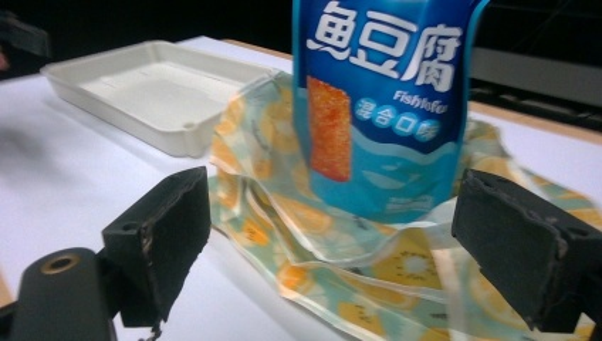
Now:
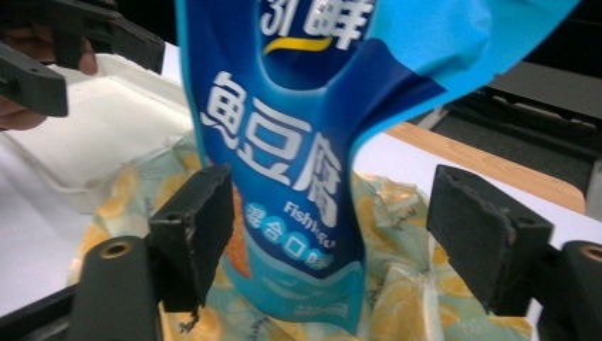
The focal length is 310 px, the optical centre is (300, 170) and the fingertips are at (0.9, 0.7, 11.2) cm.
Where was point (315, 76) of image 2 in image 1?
out of view
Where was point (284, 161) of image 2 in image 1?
[394, 58]
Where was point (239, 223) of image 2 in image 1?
[344, 125]
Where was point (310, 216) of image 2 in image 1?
[418, 97]
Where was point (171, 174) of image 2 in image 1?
[271, 101]
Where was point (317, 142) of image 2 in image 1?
[425, 35]
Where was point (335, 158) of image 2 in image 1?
[453, 29]
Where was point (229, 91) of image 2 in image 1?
[337, 16]
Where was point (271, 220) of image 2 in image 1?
[382, 109]
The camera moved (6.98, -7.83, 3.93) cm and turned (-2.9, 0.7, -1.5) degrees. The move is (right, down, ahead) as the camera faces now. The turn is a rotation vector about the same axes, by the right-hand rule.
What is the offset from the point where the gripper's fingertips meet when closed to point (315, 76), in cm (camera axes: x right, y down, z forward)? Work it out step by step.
Same point in image 1: out of view, so can't triangulate
Depth ≈ 14.4 cm
Right of the camera = (x - centre x) · depth / focal length = (315 - 300) · 14.4 / 310 = 0.7 cm
Down from the camera = (y - centre y) · depth / focal length = (76 - 170) · 14.4 / 310 = -4.4 cm
Offset = (right, down, depth) - fingertips = (0.7, -4.4, 14.4) - (0.9, 0.7, 11.2) = (-0.2, -5.1, 3.2) cm
Is that point where the fingertips would close? no
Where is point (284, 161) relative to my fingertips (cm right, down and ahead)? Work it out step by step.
Same point in image 1: (394, 58)
Lens distortion: small
Corrected for the turn = (394, 58) rotated by (2.9, -0.7, 1.5) degrees = (395, 43)
Shift in y = 43 - 161 = -118 px
Pixels from centre = 43 - 170 = -127 px
Depth = (focal length · move down - pixels from centre · move ahead) / shift = (310 · (-7.83) - (-127) · 3.93) / (-118) = (-2427.3 - (-499.11)) / (-118) = -1928.19 / (-118) = 16.3 cm
Right of the camera = (x - centre x) · depth / focal length = (284 - 300) · 16.3 / 310 = -0.8 cm
Down from the camera = (y - centre y) · depth / focal length = (161 - 170) · 16.3 / 310 = -0.5 cm
Offset = (right, down, depth) - fingertips = (-0.8, -0.5, 16.3) - (0.9, 0.7, 11.2) = (-1.7, -1.2, 5.1) cm
Is that point where the fingertips would close? no
